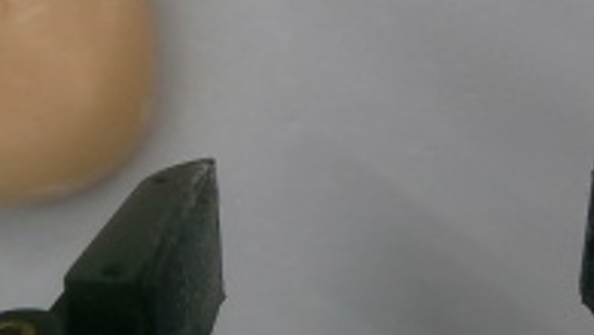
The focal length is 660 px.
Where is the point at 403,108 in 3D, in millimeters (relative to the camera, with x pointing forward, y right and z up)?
(144, 24, 13)

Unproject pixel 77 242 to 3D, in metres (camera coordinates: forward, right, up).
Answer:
(0.139, -0.044, -0.015)

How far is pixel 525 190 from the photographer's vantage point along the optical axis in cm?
13.7

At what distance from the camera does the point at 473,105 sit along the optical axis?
14.3 centimetres

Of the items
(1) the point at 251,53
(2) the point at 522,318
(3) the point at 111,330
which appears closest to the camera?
(3) the point at 111,330

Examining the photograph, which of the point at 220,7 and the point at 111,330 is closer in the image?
the point at 111,330

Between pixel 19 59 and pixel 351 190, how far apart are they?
2.70 inches

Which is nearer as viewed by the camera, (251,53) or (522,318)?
(522,318)

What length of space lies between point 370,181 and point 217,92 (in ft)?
0.127

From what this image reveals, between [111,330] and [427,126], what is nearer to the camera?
[111,330]

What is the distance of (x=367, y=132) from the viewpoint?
0.468 feet

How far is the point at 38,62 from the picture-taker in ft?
0.419

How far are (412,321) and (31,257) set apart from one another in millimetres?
78

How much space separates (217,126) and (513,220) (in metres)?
0.066

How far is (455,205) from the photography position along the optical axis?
137 mm

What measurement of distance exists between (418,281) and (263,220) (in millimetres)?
34

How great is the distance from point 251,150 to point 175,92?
22 mm

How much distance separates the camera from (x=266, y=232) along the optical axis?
0.450 ft

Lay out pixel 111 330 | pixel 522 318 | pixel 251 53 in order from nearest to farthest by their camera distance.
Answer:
1. pixel 111 330
2. pixel 522 318
3. pixel 251 53

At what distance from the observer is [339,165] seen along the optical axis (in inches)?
5.53

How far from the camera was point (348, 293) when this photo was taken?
13.2cm

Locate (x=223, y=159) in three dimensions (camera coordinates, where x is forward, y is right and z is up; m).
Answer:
(0.142, -0.015, 0.002)

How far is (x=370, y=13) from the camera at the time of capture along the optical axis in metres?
0.152
